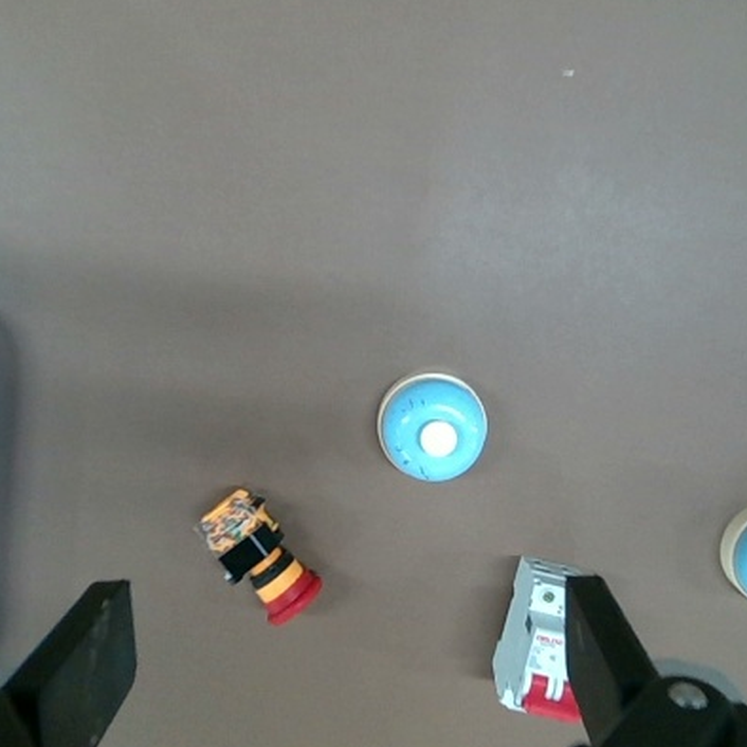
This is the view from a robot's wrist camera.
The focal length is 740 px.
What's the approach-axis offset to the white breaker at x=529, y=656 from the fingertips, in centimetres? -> 21.0 centimetres
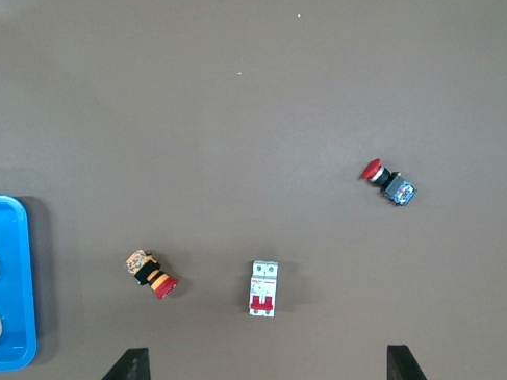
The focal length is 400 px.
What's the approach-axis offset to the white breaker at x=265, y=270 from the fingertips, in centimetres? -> 41.6 centimetres
